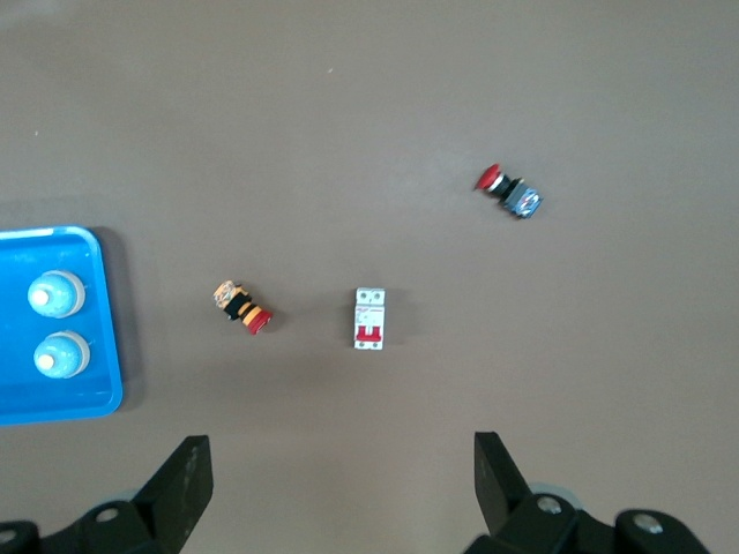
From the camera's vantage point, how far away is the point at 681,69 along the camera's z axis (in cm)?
57.5

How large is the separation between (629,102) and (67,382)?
0.865 metres

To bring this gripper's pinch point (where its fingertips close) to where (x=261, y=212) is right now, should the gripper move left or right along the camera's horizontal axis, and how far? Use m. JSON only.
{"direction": "left", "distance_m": 0.139}

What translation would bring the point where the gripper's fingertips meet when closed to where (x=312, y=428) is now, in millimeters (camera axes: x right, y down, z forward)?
(-75, 155, 475)

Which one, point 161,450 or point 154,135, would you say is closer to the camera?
point 154,135

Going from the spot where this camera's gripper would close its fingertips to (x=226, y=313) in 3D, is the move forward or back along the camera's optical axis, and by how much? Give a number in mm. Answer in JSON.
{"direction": "forward", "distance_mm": 427}

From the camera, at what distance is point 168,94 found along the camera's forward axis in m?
0.589

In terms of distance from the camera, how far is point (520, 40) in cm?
57.5

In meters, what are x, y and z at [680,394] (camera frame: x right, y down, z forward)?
(0.435, 0.163, 0.623)

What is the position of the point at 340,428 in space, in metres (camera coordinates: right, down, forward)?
(-0.046, 0.215, 0.638)

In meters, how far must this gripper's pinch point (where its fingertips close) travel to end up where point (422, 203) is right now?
0.471

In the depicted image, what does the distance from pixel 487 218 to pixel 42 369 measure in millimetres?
630

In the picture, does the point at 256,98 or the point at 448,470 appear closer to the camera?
the point at 256,98

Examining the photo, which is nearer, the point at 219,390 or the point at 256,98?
the point at 256,98

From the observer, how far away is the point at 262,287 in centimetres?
61.6

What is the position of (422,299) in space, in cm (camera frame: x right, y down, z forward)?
(6.8, 2.8, 61.5)

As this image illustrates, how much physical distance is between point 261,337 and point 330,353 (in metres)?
0.099

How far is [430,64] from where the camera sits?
1.901 ft

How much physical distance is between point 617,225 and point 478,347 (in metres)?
0.249

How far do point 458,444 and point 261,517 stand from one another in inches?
12.23

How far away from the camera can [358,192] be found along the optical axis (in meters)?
0.600

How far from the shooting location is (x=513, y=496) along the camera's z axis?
0.113 m

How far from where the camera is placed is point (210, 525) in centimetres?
65.8

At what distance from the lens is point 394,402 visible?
633 millimetres

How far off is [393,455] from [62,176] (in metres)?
0.601
